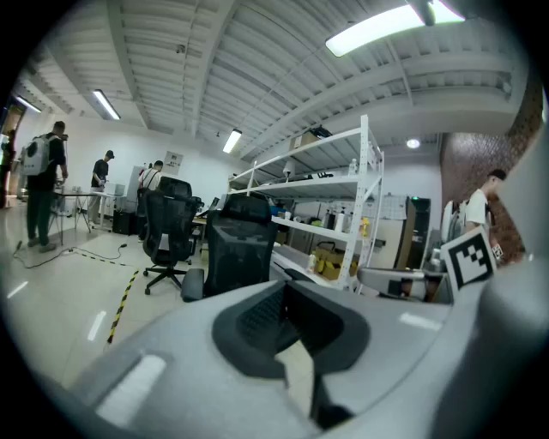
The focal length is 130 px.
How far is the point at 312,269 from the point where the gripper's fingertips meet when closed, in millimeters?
997

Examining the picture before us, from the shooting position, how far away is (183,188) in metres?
0.972

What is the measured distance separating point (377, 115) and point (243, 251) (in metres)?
2.166

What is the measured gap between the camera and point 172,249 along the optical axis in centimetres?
99.0

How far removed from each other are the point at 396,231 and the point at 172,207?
2779 mm

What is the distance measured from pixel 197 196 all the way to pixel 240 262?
3.220 meters

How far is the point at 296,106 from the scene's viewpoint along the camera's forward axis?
1.691 m

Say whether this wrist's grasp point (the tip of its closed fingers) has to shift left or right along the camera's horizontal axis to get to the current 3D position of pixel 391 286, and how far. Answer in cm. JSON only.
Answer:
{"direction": "right", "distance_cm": 13.0}

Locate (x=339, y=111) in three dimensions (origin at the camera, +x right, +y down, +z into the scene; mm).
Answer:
(898, -1635, 1530)

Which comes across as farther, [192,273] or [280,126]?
[280,126]

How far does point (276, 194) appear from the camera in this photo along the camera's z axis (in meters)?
2.141

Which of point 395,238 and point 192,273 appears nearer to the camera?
point 192,273

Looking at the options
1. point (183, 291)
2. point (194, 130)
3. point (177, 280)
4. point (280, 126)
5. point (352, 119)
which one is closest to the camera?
point (183, 291)

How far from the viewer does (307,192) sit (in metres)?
1.575

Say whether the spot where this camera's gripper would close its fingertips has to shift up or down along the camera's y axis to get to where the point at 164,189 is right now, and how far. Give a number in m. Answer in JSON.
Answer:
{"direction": "up", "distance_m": 0.295}

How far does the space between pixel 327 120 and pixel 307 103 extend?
46.0 cm

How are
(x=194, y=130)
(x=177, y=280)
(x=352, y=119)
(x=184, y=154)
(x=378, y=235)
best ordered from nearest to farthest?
(x=177, y=280), (x=352, y=119), (x=378, y=235), (x=194, y=130), (x=184, y=154)

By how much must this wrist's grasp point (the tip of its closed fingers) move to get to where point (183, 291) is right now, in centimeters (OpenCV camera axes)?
(-33.5, 19.6, 23.0)

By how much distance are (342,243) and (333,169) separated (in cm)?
128.1

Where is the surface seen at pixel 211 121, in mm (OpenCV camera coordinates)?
(-1541, -2176, 2294)

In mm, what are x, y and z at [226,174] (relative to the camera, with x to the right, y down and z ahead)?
(-1616, -1327, 3644)

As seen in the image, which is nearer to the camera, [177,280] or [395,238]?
[177,280]

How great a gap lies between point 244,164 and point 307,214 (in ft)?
8.590

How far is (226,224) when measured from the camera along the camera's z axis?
0.797 m

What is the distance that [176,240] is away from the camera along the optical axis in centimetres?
102.8

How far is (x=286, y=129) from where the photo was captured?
2347mm

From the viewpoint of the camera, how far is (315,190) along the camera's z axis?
4.514ft
